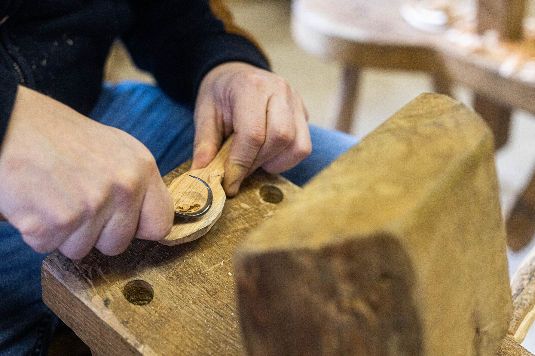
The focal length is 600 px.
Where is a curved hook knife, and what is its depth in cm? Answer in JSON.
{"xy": [203, 208], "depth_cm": 55.6}
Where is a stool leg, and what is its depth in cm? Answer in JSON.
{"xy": [345, 100], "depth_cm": 139.0}
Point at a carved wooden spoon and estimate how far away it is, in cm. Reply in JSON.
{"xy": [198, 198], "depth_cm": 56.2}
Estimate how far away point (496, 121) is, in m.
1.321
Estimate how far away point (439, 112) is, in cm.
47.3
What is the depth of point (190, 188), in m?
0.569
